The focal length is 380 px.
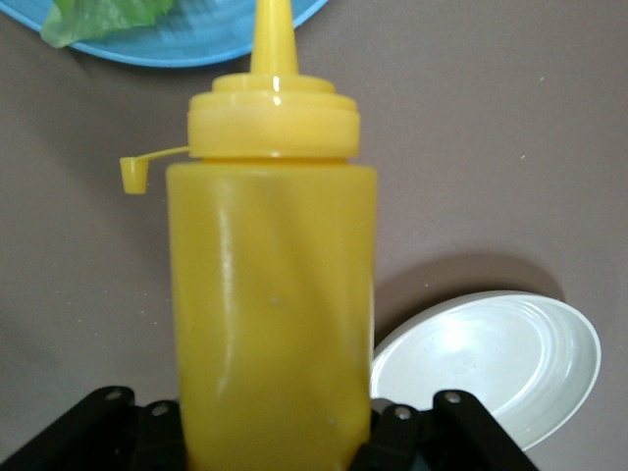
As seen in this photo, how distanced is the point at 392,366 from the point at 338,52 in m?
0.223

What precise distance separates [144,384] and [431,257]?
23.0 cm

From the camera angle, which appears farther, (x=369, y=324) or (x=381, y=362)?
(x=381, y=362)

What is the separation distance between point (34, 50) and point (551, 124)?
0.278 m

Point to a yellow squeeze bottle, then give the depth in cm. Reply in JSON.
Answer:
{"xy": [272, 295], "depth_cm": 7.6}

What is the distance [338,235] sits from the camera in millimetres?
80

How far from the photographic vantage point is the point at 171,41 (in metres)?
0.171

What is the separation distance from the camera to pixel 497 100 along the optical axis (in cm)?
21.5

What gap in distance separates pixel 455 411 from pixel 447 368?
22.7 centimetres

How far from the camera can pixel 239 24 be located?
171 millimetres

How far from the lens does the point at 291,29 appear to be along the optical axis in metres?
0.088

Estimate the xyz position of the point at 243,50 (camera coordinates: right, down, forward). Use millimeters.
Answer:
(-32, -82, 166)

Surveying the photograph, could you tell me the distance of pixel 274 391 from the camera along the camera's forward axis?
8.0 cm

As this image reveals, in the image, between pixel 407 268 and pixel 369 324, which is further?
pixel 407 268

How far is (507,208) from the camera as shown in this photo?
0.248 meters

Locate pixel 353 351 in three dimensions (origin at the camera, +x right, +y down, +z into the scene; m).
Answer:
(0.009, 0.027, 0.088)

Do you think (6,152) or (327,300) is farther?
(6,152)

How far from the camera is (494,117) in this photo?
0.219 metres
